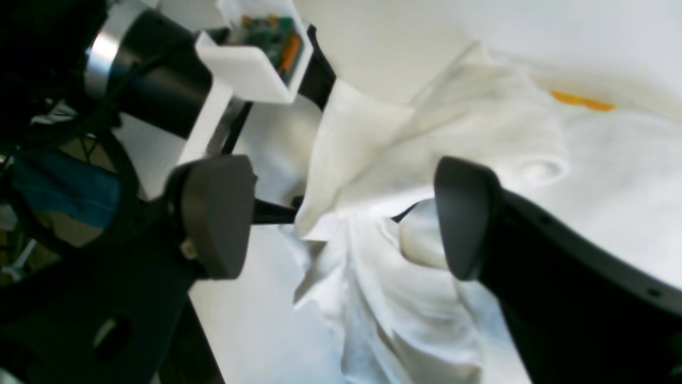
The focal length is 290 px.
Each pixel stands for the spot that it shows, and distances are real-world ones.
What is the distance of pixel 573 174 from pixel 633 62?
7.6cm

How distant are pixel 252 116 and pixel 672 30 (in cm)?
31.9

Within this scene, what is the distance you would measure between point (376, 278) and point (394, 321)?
0.029 meters

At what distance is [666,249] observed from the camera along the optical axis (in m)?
0.149

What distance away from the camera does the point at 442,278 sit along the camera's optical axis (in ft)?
0.602

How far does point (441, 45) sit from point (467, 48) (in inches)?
0.77

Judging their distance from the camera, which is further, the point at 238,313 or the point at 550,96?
the point at 238,313

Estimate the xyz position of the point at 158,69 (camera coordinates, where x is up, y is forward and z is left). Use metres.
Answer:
(0.073, 0.172, 0.108)

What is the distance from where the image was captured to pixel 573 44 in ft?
0.608

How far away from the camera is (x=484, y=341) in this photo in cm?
17.2

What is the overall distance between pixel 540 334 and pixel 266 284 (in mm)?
226

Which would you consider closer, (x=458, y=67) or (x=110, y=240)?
(x=110, y=240)

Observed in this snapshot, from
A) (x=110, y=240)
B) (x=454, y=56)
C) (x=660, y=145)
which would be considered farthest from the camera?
(x=454, y=56)

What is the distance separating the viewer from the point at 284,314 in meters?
0.241

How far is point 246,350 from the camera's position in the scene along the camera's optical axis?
25.1 cm

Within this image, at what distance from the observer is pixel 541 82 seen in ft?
0.620

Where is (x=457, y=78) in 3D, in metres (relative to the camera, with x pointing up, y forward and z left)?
(0.080, 0.205, -0.081)

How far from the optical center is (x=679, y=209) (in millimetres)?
150

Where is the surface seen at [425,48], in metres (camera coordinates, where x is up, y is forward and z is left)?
(0.113, 0.230, -0.066)

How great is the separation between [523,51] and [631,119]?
76 mm

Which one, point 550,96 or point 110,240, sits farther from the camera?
point 550,96

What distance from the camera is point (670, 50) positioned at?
16.4cm

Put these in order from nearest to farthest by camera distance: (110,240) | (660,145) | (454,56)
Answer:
(110,240), (660,145), (454,56)
